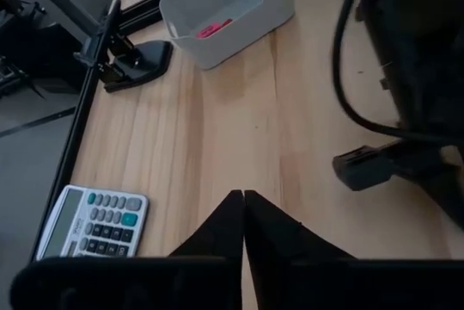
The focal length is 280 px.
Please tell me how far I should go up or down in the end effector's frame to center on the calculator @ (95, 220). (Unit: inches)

down 6.7

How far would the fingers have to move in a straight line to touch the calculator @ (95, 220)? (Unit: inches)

14.2

